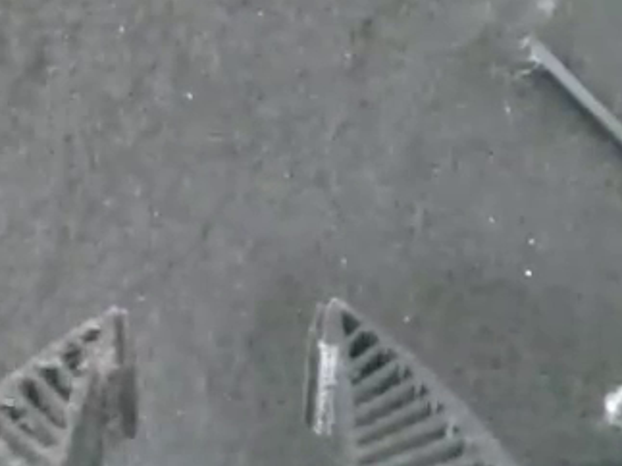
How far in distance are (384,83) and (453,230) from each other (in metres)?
0.029

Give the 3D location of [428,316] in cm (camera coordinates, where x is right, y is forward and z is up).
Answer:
(2.0, 15.4, -1.4)

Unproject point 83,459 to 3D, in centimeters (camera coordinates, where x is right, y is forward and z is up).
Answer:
(-2.7, 10.2, -2.7)

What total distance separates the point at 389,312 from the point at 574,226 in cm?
3.5

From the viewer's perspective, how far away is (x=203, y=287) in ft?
0.502

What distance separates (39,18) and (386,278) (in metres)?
0.080

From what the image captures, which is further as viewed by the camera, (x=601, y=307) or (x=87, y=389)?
(x=601, y=307)

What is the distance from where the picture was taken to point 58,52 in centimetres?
15.9

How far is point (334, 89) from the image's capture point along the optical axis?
0.159 m

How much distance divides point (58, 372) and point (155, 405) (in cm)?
4.3

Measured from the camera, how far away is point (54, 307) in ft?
0.498

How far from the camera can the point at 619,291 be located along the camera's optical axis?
15.5cm

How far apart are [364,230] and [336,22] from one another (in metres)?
0.039

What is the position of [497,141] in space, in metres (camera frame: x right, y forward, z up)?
(0.033, 0.159, 0.016)

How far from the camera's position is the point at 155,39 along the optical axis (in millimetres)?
160

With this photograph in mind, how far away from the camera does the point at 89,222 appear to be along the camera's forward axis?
0.506ft

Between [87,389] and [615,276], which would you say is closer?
[87,389]

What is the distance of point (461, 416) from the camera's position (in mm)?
105

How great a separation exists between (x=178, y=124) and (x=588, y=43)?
0.243 ft

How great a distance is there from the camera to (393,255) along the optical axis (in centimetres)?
15.5

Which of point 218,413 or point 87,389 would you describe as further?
point 218,413
